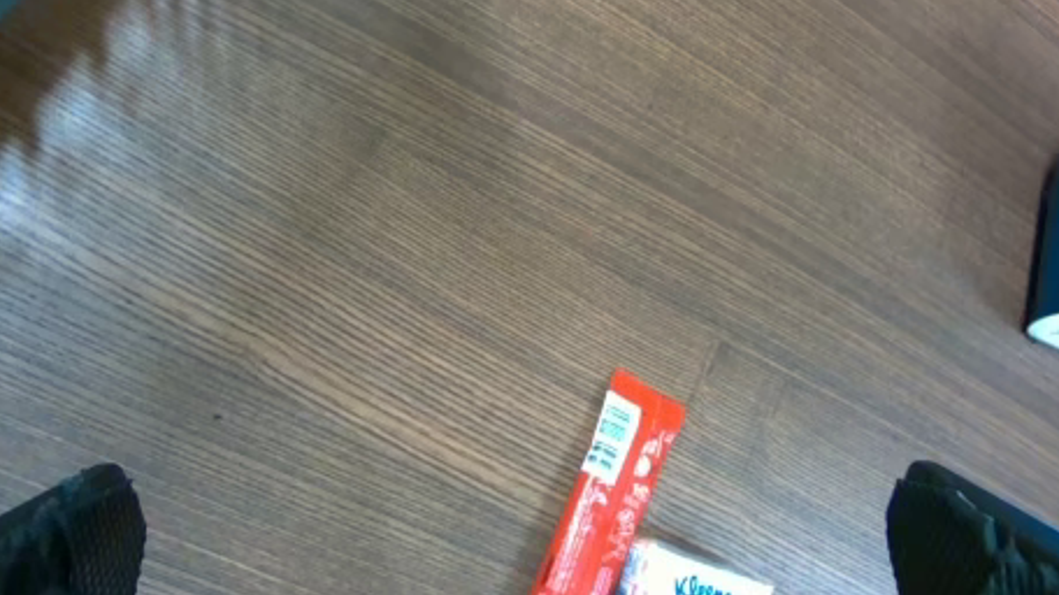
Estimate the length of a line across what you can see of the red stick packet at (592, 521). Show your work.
True size ≈ 2.8 cm
Endpoints: (566, 511), (633, 537)
Size in the image = √((633 − 566)² + (537 − 511)²) = 72 px
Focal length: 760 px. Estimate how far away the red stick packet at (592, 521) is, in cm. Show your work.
Depth = focal length × true size / size in the image = 760 × 2.8 / 72 = 29.6 cm
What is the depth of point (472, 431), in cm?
28.2
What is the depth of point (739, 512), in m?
0.311
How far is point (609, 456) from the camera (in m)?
0.291
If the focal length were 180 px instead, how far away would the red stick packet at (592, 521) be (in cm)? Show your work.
Depth = focal length × true size / size in the image = 180 × 2.8 / 72 = 7.0 cm
